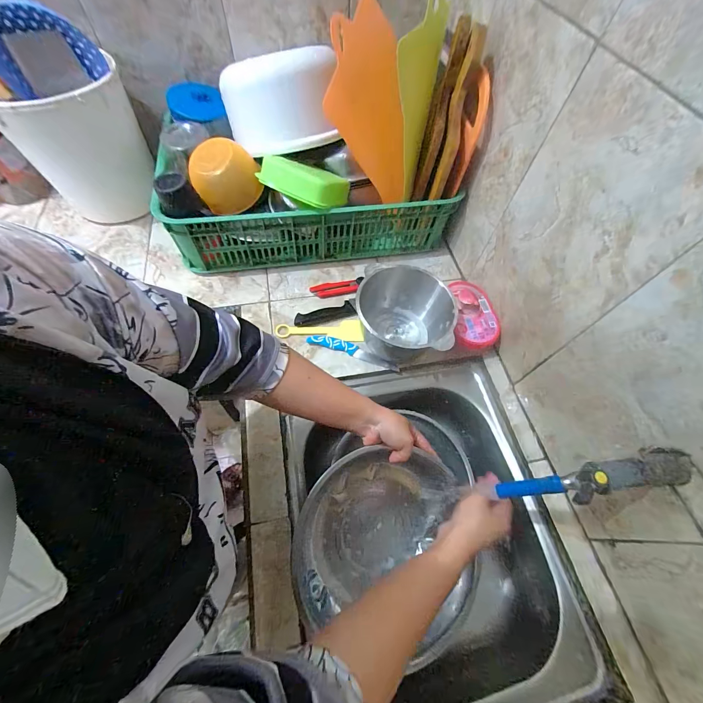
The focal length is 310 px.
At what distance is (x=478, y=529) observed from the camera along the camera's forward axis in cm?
36.4

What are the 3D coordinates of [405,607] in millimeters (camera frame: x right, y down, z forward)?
(54, 254, 309)

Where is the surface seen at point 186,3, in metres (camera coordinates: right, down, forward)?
(-0.308, -0.648, 0.581)

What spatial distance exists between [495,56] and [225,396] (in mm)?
678

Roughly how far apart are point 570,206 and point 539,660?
1.996 feet

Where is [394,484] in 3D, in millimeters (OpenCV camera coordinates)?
(69, 211, 495)

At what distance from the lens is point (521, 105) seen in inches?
18.60

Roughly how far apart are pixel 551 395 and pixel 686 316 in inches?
8.42

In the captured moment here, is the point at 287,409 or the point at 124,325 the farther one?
the point at 287,409

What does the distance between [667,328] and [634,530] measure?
262 mm

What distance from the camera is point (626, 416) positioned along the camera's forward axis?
1.248 ft

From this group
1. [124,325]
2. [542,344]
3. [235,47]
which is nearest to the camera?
[124,325]

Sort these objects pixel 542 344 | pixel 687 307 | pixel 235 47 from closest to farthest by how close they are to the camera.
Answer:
pixel 687 307
pixel 542 344
pixel 235 47

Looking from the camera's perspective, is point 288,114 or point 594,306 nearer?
point 594,306

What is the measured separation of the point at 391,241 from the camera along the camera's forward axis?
0.708m

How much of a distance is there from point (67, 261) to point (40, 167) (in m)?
0.677

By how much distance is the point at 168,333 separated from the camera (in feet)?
0.901

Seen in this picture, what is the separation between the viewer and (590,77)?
36.4 cm

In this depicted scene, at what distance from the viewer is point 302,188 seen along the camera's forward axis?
551 mm

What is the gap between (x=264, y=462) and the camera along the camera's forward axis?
492mm

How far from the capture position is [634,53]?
0.315 metres

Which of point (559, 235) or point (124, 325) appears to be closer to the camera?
point (124, 325)

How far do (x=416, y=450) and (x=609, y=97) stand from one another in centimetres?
48.2
